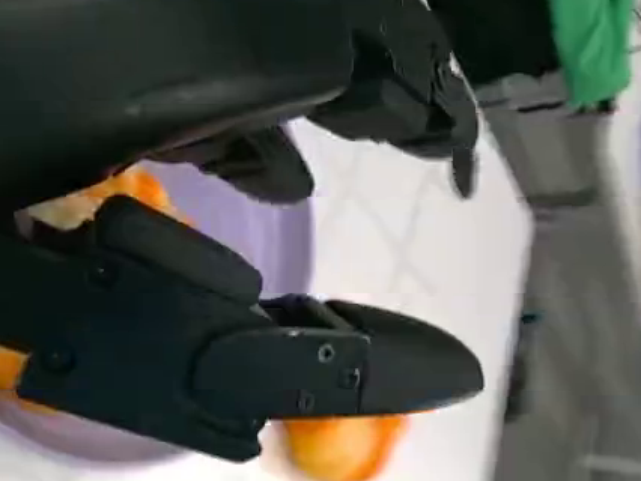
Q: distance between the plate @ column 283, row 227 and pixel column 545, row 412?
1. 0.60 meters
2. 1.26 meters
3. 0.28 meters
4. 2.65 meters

4

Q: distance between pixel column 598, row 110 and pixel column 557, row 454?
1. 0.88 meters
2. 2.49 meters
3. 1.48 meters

2

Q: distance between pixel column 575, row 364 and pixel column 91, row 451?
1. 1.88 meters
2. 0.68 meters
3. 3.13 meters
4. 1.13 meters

3

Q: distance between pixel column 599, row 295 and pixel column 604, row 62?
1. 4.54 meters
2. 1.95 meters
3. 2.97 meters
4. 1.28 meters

3

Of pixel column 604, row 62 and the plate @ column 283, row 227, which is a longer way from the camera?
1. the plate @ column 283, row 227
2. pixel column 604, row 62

2

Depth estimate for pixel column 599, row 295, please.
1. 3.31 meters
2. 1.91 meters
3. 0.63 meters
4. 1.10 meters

1

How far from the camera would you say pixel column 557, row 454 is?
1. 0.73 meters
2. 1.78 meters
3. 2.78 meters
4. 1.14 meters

3

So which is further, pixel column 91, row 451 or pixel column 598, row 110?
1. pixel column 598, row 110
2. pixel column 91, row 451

1

